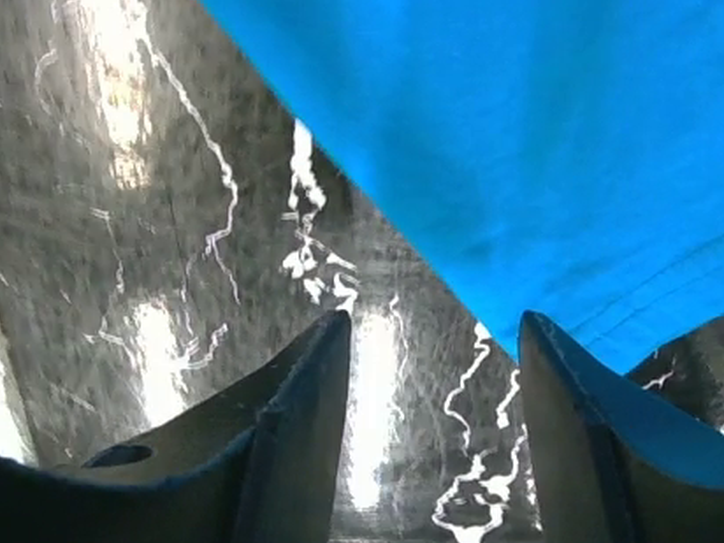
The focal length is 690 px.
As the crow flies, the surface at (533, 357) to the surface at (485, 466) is 10.5 cm.
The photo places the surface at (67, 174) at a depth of 16.2 cm.
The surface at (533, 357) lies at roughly 12.7 cm from the camera.
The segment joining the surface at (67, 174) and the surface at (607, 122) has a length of 12.2 cm.
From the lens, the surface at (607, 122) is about 14.8 cm away.
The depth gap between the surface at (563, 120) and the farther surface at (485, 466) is 7.3 cm.
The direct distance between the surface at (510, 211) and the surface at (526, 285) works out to 2.3 cm.
